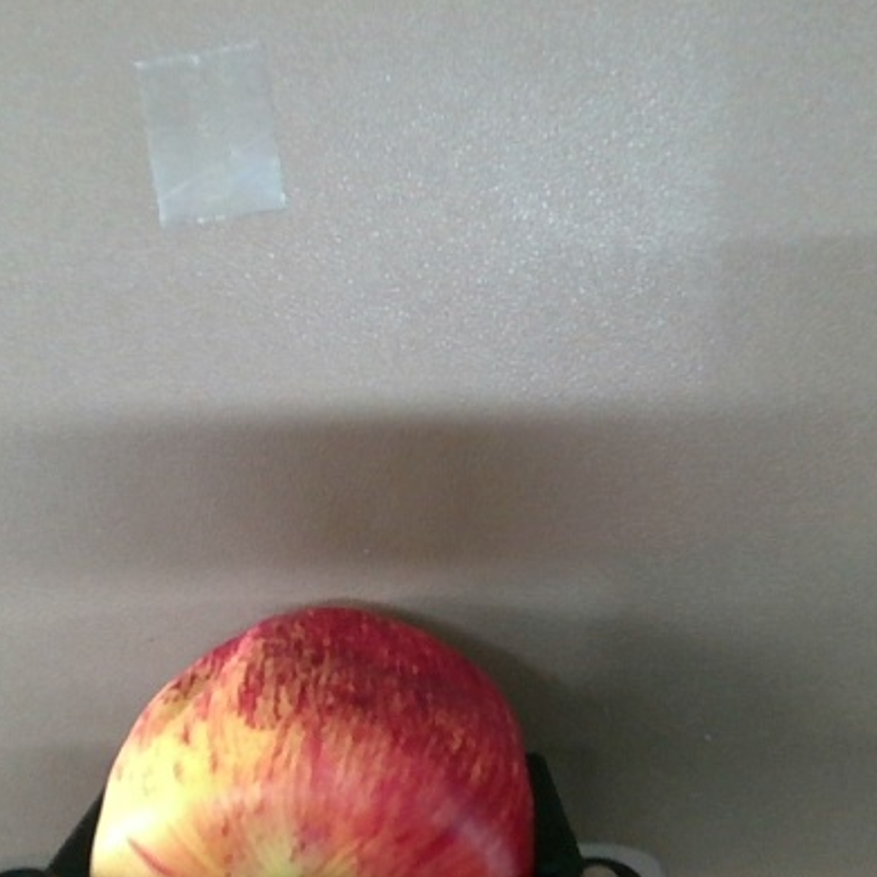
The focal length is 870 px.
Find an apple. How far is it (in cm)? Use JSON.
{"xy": [315, 824], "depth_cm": 11.0}
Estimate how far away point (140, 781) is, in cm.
11.6
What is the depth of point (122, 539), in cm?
16.7
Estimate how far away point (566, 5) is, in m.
0.150
